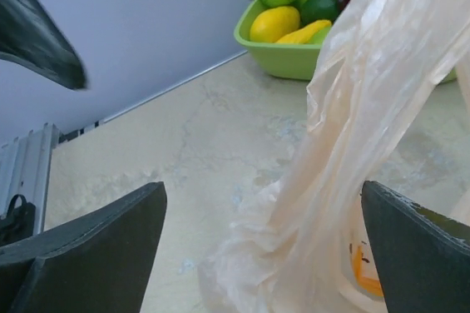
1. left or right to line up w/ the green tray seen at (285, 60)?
right
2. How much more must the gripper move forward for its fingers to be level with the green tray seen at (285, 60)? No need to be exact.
0.34 meters
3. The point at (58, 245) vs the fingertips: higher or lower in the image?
lower
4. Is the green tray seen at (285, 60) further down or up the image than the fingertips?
up
